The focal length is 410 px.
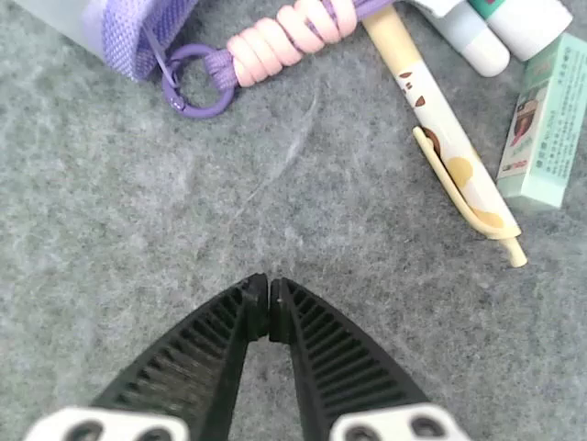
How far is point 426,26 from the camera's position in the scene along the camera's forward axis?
15.4 cm

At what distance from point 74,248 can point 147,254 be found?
22mm

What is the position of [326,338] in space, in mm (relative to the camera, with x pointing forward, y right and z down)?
(103, 6, 29)

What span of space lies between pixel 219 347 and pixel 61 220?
0.071 m

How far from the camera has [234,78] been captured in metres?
0.138

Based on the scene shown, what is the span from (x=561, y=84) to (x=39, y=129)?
17.4 cm

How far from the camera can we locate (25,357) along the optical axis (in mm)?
127

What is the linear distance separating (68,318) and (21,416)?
32 mm

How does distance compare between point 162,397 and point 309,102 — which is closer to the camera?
point 162,397

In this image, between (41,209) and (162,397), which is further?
(41,209)

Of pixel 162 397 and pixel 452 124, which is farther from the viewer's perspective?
pixel 452 124

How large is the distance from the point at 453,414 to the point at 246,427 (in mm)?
70

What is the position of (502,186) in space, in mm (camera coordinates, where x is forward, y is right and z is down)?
(147, 71, -12)

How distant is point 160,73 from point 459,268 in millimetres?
123

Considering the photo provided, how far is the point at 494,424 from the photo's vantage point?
5.61 inches

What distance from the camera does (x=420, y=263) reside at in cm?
14.5

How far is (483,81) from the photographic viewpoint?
155 millimetres

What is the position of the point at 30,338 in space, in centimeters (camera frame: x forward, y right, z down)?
(12.7, -8.3, 3.6)

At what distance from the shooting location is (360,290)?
141mm

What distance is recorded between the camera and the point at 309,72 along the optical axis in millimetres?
146

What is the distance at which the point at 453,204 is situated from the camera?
0.488ft
